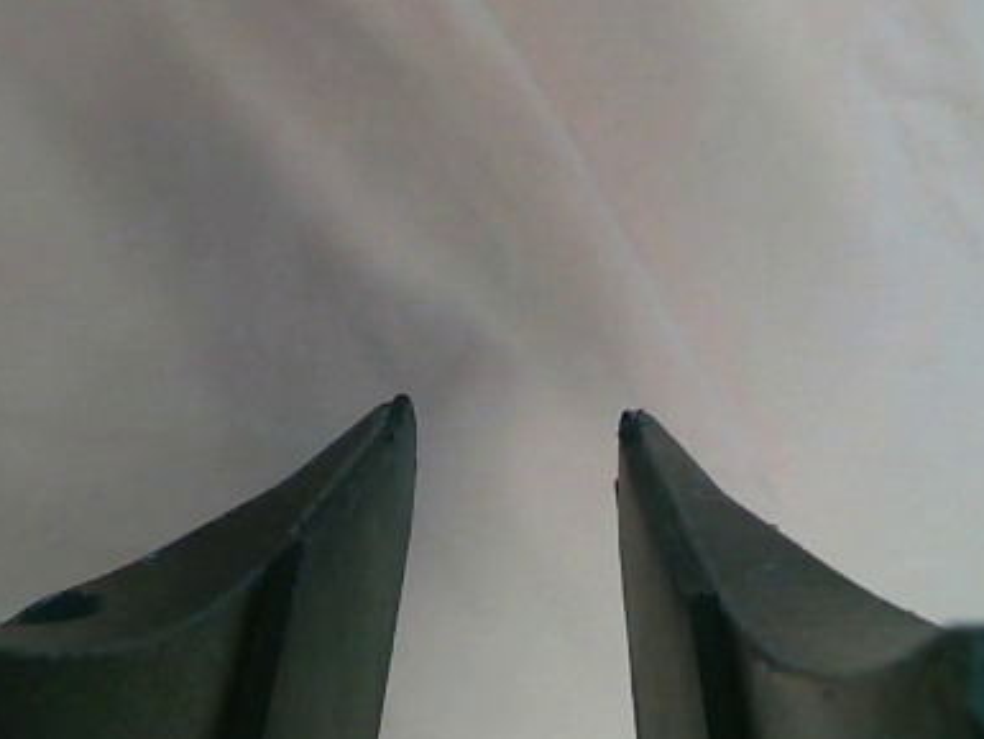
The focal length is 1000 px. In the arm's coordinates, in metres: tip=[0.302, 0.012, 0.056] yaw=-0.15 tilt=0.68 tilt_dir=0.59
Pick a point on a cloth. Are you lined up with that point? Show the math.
Cloth: at (780, 72)
Going straight down, the gripper lands at: (396, 313)
Error right in the picture ~ 0.086 m
Error up in the picture ~ 0.035 m
Picture right, in the arm's axes = (cos(yaw), sin(yaw)) = (cos(-0.15), sin(-0.15)) = (0.989, -0.149)
Picture up, in the arm's axes = (-sin(yaw), cos(yaw)) = (0.149, 0.989)
Move = error right * picture right + error up * picture up = 0.086 * (0.989, -0.149) + 0.035 * (0.149, 0.989) = (0.090, 0.022) m
New position = tip + move = (0.302, 0.012) + (0.090, 0.022) = (0.392, 0.034) m
Distance to move = sqrt(0.090**2 + 0.022**2) = 0.093 m
Lined up (within 0.02 m)? 0.093 >= 0.02, so no
